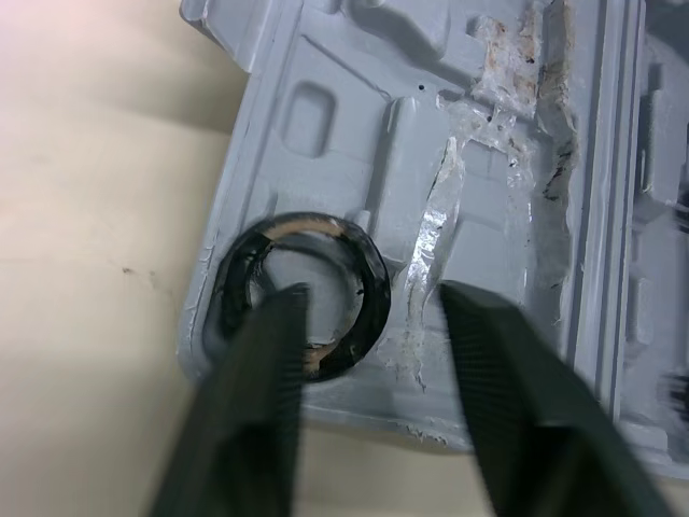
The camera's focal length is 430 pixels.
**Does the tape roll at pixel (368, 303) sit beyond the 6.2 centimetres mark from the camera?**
yes

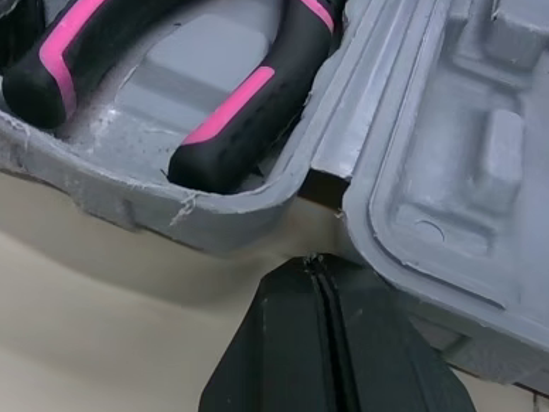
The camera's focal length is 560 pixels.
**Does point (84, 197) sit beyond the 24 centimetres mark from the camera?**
no

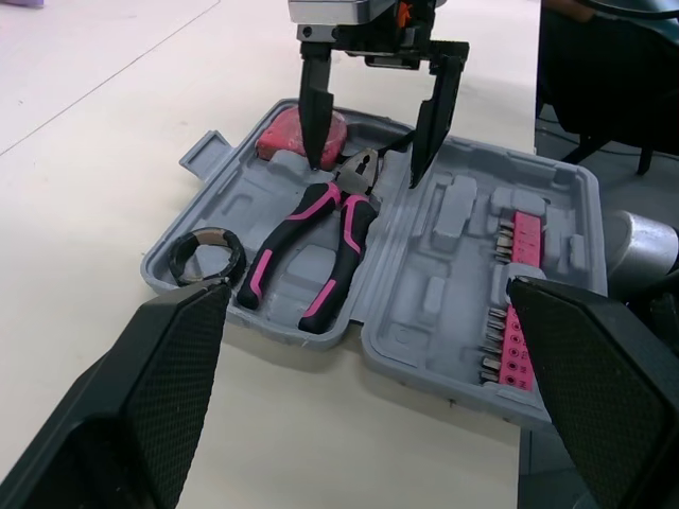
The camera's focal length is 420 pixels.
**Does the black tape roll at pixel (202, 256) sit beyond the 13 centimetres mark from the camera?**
yes

